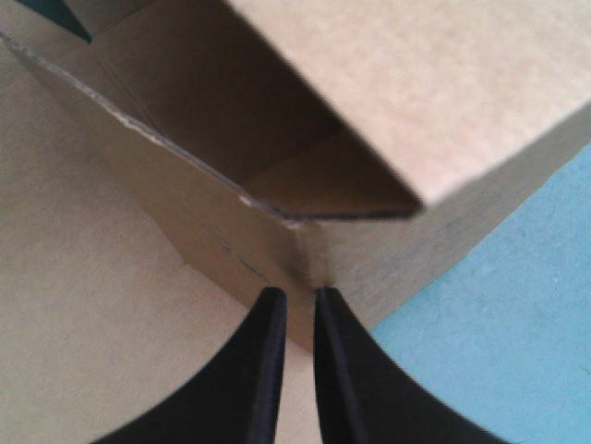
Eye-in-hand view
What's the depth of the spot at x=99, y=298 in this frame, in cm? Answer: 26.5 cm
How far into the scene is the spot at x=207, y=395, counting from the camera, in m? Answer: 0.071 m
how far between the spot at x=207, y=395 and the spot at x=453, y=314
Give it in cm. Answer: 20.7 cm
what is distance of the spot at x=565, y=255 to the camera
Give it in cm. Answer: 25.8 cm
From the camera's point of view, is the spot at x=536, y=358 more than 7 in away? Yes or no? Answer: yes
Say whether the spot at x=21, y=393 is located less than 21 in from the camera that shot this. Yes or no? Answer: yes
